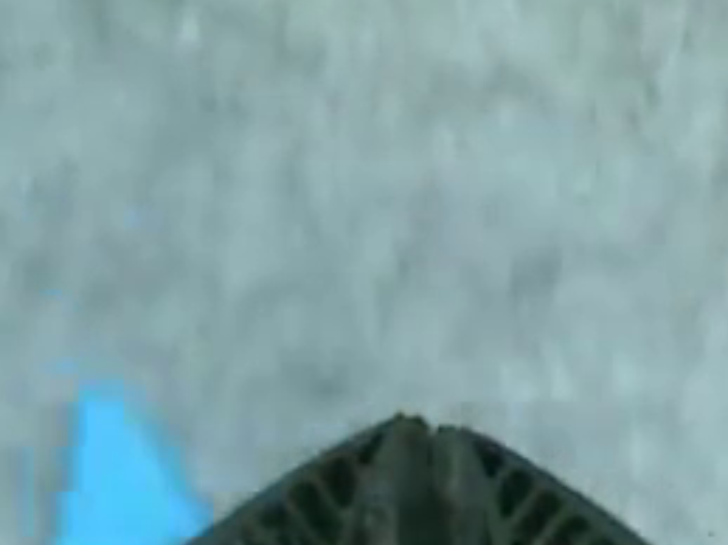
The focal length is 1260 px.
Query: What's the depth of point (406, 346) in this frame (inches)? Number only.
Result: 4.7
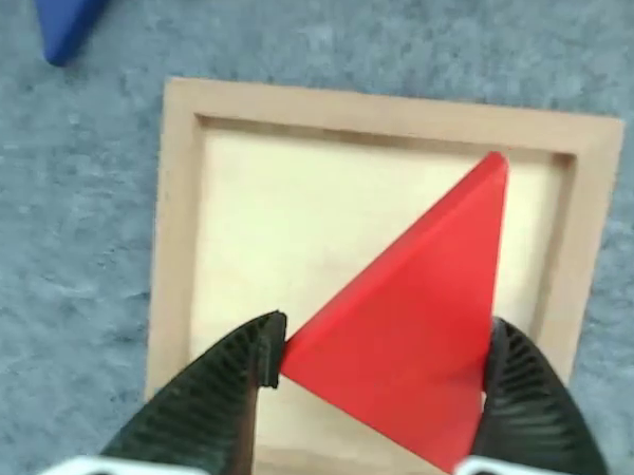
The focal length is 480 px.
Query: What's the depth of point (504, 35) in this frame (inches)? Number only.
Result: 5.0
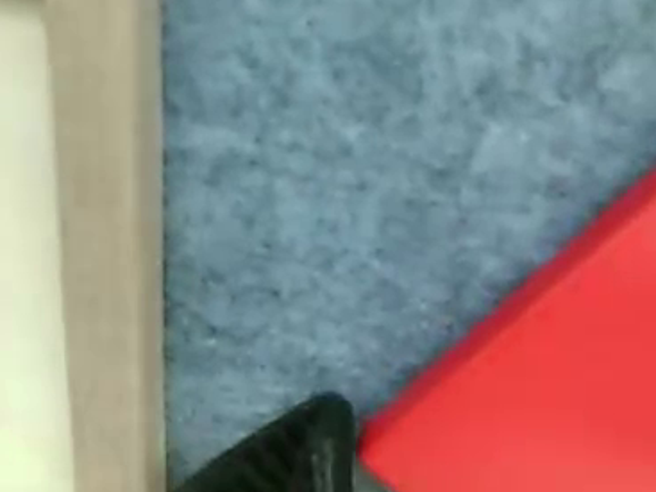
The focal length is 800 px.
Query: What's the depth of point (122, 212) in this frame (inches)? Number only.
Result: 3.8
